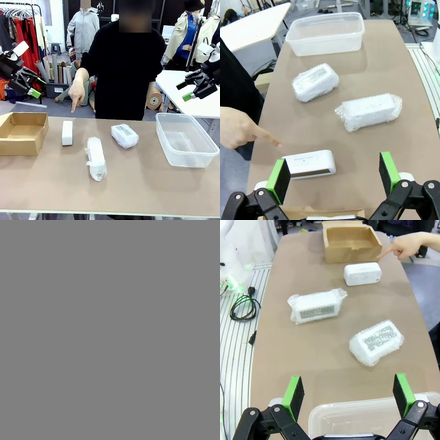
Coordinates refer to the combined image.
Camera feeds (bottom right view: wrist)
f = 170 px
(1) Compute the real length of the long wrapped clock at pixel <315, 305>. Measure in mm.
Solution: 152 mm.
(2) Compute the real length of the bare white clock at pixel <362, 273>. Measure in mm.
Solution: 143 mm.
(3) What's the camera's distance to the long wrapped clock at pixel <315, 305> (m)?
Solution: 0.499 m.
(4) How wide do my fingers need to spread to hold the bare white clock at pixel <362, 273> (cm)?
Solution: 8.2 cm.
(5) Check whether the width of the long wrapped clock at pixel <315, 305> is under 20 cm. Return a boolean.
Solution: True
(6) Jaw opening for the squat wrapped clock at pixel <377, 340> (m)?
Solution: 0.088 m.
